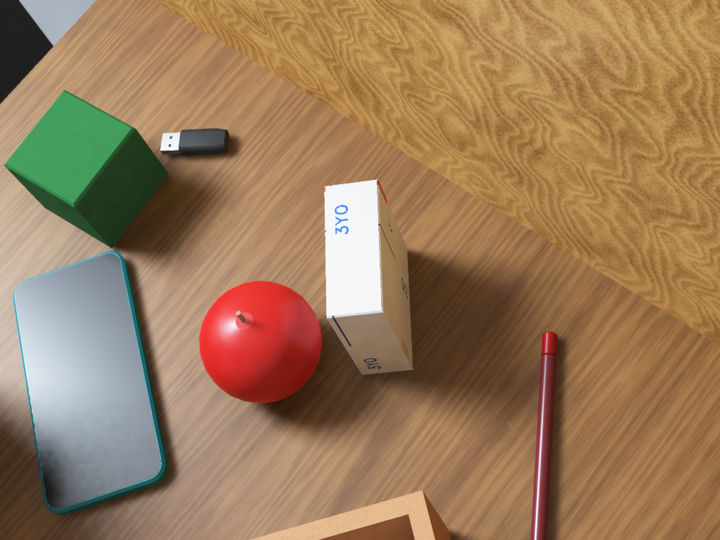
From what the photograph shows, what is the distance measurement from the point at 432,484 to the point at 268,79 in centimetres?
26.8

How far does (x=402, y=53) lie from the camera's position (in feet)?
1.925

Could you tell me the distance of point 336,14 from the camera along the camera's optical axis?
602mm

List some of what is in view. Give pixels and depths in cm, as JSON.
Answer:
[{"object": "block", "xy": [88, 168], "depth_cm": 67.9}, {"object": "box", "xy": [367, 278], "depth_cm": 58.8}]

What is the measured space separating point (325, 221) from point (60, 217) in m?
0.205

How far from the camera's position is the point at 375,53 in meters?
0.611

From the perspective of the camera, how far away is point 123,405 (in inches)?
26.31

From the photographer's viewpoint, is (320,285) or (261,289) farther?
(320,285)

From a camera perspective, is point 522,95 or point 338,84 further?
point 338,84

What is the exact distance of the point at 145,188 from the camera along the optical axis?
0.719 metres

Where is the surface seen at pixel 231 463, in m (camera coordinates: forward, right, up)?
(0.650, -0.067, -0.101)

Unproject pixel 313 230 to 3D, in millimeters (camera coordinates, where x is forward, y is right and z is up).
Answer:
(697, -26, 22)

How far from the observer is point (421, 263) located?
0.675m

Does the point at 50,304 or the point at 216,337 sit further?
the point at 50,304

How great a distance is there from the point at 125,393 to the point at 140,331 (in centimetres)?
3.8

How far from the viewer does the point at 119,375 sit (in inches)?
26.63

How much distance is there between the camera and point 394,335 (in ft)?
1.986

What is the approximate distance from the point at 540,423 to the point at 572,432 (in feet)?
0.056
